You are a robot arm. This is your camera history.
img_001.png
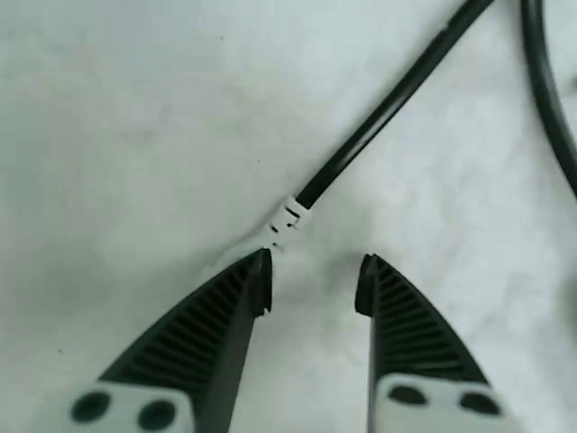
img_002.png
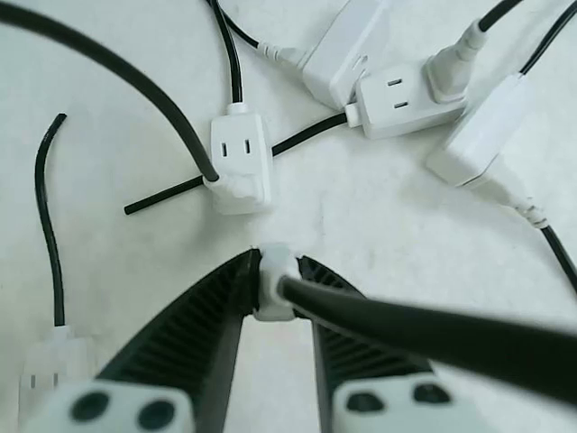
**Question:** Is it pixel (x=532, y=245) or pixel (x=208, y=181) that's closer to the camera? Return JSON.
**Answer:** {"value": "pixel (x=208, y=181)"}

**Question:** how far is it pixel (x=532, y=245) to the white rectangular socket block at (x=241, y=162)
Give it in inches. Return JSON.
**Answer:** {"value_in": 5.7}

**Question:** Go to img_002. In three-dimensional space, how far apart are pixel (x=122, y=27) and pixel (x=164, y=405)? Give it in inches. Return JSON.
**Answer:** {"value_in": 9.8}

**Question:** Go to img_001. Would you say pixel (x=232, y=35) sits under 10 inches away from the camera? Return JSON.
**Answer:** {"value": true}

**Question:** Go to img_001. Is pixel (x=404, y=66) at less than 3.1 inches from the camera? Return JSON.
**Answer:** {"value": false}

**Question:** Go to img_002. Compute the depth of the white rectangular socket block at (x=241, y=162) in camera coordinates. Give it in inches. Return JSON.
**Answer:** {"value_in": 8.0}

